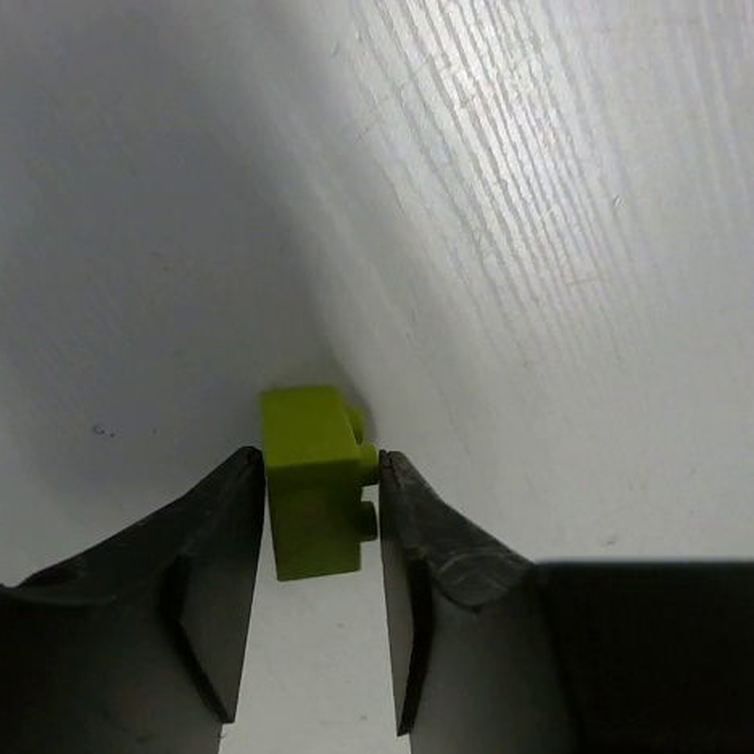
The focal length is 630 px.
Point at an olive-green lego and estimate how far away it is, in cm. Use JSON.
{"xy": [306, 435], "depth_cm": 13.5}
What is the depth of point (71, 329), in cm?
14.3
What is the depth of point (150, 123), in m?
0.124
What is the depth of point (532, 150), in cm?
13.0
